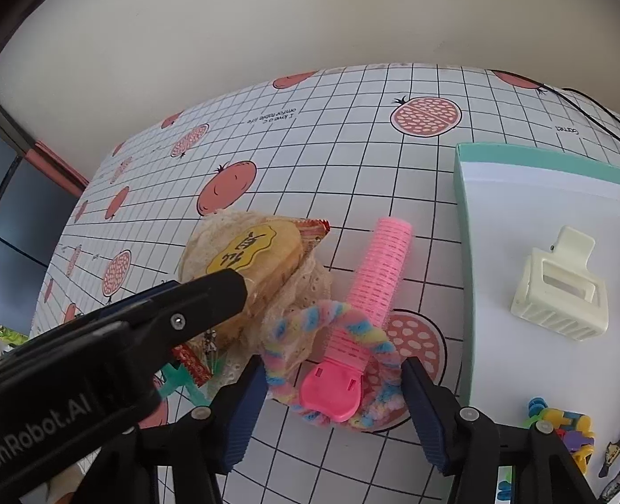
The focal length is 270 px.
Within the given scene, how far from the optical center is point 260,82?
1.432 feet

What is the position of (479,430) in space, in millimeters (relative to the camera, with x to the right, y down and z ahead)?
(49, 50, 55)

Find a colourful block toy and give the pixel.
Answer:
(566, 428)

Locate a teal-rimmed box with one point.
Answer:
(464, 242)

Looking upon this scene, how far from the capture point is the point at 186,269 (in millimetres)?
159

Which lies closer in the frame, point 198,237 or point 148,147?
point 198,237

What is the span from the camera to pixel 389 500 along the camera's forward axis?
0.300ft

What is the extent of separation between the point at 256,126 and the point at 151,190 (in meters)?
0.174

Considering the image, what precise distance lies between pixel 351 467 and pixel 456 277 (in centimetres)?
12.1

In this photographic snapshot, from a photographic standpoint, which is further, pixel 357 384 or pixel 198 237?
pixel 198 237

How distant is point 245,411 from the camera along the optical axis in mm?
81

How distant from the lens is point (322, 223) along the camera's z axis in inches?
5.74

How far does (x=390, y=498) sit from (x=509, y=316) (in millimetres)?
117

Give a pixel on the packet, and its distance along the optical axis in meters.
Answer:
[256, 260], 0.126 meters

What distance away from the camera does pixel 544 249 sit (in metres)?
0.119

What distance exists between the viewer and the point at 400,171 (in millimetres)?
186

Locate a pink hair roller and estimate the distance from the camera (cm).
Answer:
(380, 269), 13.1 cm

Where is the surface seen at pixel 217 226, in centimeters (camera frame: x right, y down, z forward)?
(-5.8, -1.7, 16.4)

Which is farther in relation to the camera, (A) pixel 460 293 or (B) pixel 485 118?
(B) pixel 485 118

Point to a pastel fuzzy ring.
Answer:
(283,331)

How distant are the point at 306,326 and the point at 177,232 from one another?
0.682ft

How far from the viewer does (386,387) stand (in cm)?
10.6
